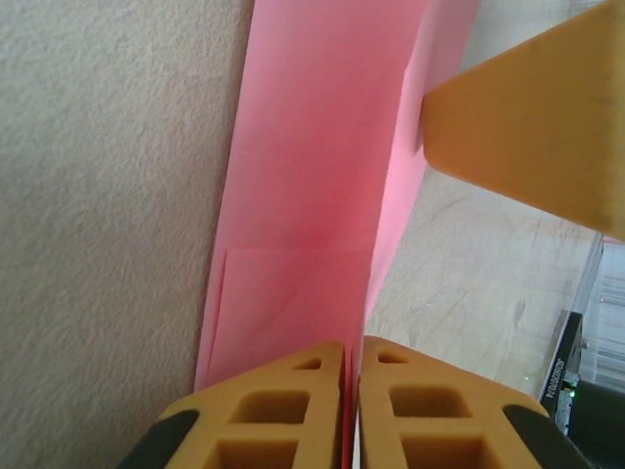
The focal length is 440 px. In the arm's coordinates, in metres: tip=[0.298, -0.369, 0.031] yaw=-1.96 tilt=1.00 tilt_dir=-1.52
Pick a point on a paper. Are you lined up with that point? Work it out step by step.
Paper: pixel (314, 153)
Going straight down, the gripper lands at: (297, 340)
Gap right in the image: about 0.001 m
Gap up in the image: about 0.044 m
Image right, in the arm's axes = (cos(yaw), sin(yaw)) = (cos(-1.96), sin(-1.96)) = (-0.379, -0.925)
Image up, in the arm's axes = (-sin(yaw), cos(yaw)) = (0.925, -0.379)
Move = gap right * image right + gap up * image up = 0.001 * (-0.379, -0.925) + 0.044 * (0.925, -0.379) = (0.040, -0.018) m
New position = tip + move = (0.298, -0.369) + (0.040, -0.018) = (0.338, -0.387) m
Length of the move = sqrt(0.040^2 + (-0.018)^2) = 0.044 m
Lined up (within 0.02 m)? 0.044 >= 0.02, so no
